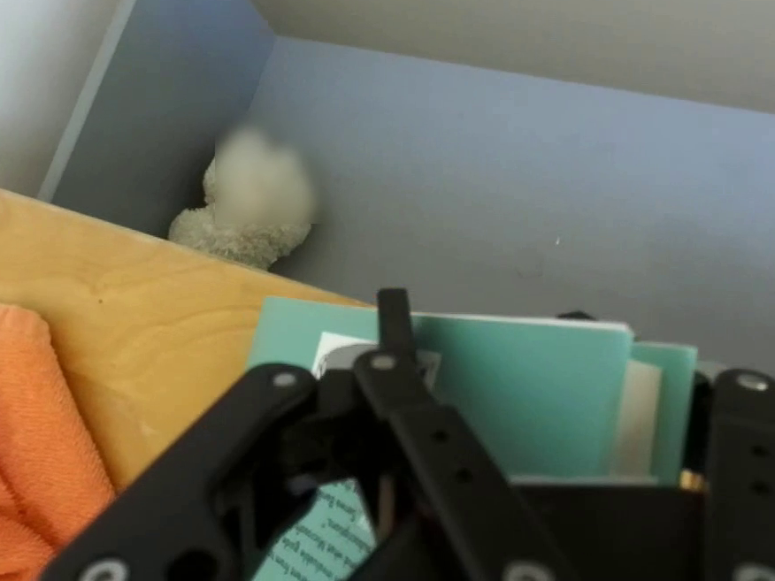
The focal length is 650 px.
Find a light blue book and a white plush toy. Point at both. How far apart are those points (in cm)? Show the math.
Light blue book: pixel (540, 363), depth ≈ 14.2 cm
White plush toy: pixel (249, 225), depth ≈ 46.2 cm
Offset in the image plane ≈ 12.9 cm
Depth offset = 46.2 − 14.2 = 32.0 cm
Straight-line distance = √(offset in the image plane² + depth offset²) = √(12.9² + 32.0²) = 34.5 cm
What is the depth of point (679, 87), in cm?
43.7
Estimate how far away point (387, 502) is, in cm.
10.6
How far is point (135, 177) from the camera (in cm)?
46.8
